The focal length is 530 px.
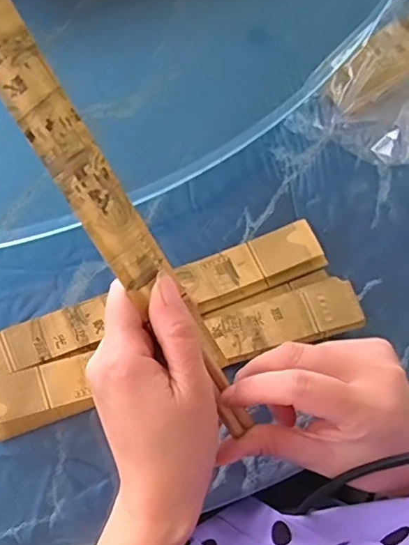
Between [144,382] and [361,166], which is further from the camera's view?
[361,166]

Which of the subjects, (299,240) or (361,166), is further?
(361,166)

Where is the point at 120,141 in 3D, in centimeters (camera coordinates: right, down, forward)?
(-7.0, -9.9, 44.4)

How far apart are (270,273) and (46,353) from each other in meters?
0.170

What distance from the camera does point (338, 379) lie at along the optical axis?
266 mm

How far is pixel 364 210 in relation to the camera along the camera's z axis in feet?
1.485

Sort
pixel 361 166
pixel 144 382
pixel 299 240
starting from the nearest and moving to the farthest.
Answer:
pixel 144 382, pixel 299 240, pixel 361 166

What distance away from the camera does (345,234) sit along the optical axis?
440mm

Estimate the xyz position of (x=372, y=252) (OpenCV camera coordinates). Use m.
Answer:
(0.122, -0.009, 0.440)

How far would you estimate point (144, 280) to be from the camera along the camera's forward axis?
0.885 ft

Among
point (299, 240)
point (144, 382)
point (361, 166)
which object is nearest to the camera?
point (144, 382)

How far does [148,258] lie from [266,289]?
15.2cm

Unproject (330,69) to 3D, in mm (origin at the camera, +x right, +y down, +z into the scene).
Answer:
(90, -147, 470)

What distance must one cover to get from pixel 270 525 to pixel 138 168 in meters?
0.283

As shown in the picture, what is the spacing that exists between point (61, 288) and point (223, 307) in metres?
0.118

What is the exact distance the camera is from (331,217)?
44.3 centimetres

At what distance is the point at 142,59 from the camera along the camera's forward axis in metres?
0.475

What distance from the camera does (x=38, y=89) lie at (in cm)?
25.2

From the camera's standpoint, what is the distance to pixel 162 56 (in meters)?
0.484

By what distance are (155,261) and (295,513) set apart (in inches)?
7.49

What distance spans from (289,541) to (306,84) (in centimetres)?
34.0

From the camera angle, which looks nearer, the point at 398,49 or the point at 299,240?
the point at 299,240

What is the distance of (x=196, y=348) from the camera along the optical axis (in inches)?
10.19
